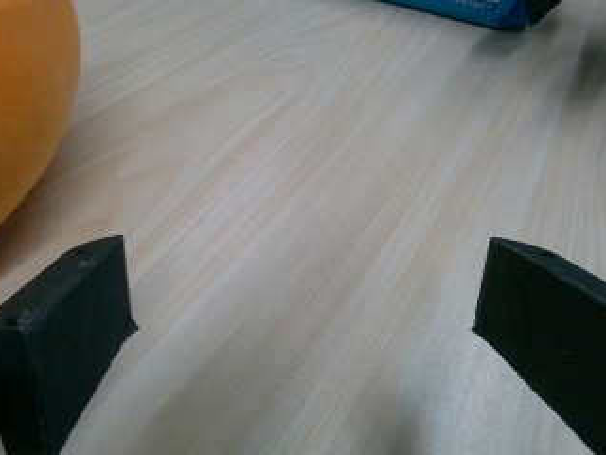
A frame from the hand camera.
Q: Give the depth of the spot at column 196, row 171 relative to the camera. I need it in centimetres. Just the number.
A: 16.8
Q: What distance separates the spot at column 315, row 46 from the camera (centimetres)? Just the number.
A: 24.8
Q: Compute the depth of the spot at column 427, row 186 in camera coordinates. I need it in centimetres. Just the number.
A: 17.7
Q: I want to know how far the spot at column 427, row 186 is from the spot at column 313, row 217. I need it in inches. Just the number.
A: 2.1
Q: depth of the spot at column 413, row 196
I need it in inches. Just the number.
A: 6.8
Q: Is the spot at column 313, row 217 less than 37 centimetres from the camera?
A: yes
